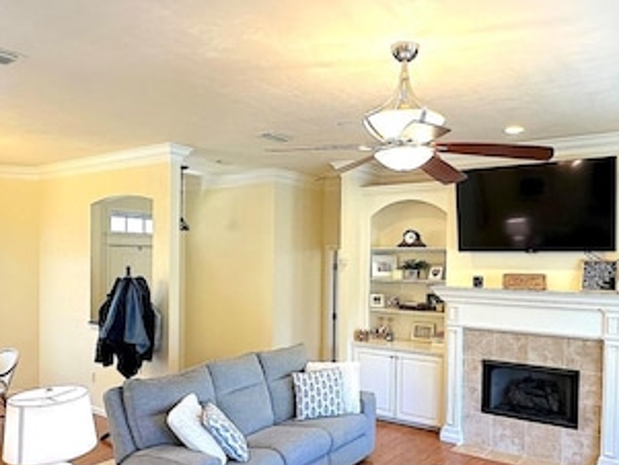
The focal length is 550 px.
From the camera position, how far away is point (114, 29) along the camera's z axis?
8.89 ft

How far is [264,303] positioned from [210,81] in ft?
12.1

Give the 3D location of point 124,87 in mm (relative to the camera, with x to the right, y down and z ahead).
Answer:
(-1144, -886, 3599)

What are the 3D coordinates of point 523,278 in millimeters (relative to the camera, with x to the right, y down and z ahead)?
(1925, 432, 4815)

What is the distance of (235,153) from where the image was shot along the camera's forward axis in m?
5.60

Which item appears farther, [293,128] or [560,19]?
[293,128]

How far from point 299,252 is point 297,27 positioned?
182 inches

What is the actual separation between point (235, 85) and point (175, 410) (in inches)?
79.2

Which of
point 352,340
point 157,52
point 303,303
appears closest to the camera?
point 157,52

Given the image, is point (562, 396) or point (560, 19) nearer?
point (560, 19)

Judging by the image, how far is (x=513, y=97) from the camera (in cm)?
355

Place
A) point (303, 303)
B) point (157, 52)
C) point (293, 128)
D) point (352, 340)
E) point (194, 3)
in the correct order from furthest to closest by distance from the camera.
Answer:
1. point (303, 303)
2. point (352, 340)
3. point (293, 128)
4. point (157, 52)
5. point (194, 3)

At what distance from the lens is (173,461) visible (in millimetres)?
3066

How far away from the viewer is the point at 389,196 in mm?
5985

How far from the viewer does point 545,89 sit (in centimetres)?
337

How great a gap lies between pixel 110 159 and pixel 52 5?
3.62 meters

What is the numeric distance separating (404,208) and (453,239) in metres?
1.15

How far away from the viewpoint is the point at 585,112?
3.83 m

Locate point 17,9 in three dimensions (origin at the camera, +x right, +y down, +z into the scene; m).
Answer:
(-1.25, -0.95, 2.53)

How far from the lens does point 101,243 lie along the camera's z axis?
24.5ft

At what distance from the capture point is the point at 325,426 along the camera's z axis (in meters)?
4.11

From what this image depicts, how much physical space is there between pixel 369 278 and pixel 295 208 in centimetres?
145

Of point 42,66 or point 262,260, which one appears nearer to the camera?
point 42,66
